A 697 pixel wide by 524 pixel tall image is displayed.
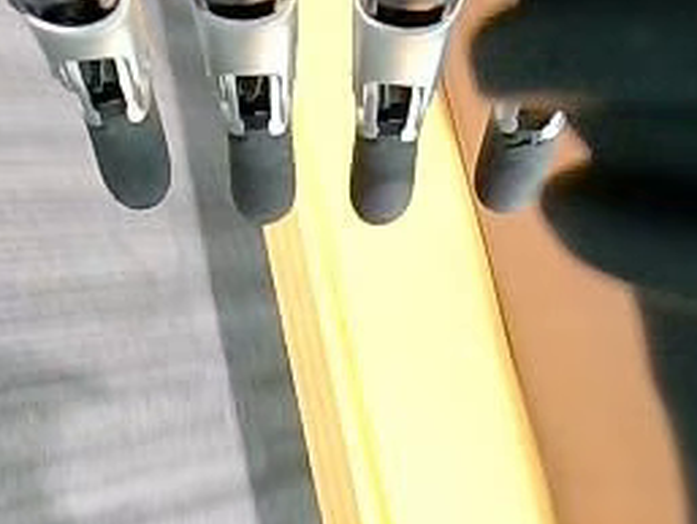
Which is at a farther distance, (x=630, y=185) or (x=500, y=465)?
(x=500, y=465)

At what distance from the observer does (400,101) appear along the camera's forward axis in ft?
0.509

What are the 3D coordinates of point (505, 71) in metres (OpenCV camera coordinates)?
(0.013, -0.015, 0.067)

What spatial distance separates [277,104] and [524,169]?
5.1cm

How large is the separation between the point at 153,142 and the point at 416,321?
16.01 inches

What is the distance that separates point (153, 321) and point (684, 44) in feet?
2.053

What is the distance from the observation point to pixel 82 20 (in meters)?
0.135

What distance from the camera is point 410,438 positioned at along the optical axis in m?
0.534

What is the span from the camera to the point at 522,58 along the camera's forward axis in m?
0.064

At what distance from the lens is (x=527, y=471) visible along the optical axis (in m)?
0.584

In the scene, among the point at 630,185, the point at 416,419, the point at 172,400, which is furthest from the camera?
the point at 172,400

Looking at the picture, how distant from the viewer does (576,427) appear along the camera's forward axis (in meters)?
0.556

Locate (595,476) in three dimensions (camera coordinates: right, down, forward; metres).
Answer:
(0.169, 0.147, 0.550)

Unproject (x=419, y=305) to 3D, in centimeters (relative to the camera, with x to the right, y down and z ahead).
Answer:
(4.9, 3.1, 56.5)

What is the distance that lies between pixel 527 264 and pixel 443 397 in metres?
0.111

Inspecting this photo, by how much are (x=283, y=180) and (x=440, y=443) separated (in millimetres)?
392

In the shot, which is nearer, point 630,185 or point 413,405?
point 630,185

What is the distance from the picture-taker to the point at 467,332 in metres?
0.586

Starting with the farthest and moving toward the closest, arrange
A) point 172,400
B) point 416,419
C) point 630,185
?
1. point 172,400
2. point 416,419
3. point 630,185

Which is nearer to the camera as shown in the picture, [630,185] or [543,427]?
[630,185]

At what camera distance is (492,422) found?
577mm

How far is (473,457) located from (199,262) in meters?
0.282

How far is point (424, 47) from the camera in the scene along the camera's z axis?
0.139 metres
